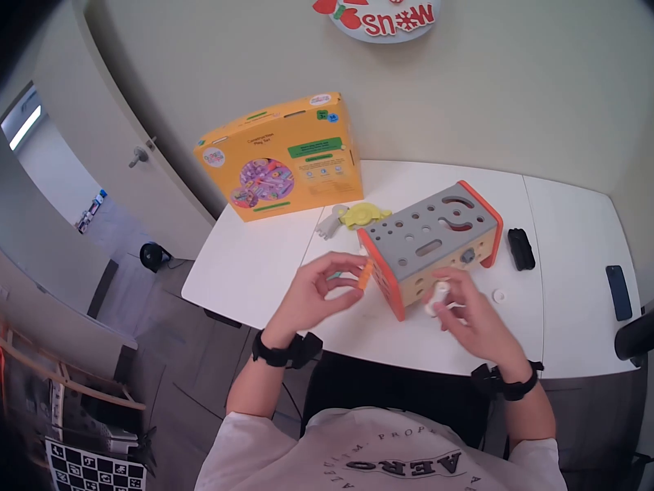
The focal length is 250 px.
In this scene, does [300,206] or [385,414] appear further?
[300,206]

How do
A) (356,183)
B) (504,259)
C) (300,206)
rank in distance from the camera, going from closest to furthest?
(504,259)
(356,183)
(300,206)

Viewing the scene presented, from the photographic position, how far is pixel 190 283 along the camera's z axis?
28.55 inches

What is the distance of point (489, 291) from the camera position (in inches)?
18.00

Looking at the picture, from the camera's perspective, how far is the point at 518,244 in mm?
480

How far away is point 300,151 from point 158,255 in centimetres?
196.8

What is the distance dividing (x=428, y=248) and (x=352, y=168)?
313 mm

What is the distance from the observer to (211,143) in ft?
1.81

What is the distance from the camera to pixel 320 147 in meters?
0.57

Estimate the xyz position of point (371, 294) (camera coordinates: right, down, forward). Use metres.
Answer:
(0.092, 0.103, 0.515)

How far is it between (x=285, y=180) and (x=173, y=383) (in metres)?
1.54

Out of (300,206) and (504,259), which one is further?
(300,206)

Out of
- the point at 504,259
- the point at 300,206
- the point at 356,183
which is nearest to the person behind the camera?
the point at 504,259

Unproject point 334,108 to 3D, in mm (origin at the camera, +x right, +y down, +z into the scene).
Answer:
(10, -289, 478)

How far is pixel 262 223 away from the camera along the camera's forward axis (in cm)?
77.0

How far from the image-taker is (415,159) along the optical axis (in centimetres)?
71.4

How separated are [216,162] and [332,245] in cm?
38.9

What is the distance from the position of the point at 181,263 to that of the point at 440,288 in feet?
7.19

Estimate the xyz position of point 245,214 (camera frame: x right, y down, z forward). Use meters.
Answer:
(-0.260, -0.097, 0.767)

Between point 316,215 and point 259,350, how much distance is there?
466 millimetres

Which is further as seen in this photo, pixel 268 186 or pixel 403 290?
pixel 268 186

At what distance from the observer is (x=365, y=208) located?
63.5 centimetres

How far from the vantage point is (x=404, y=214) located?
44.6 cm
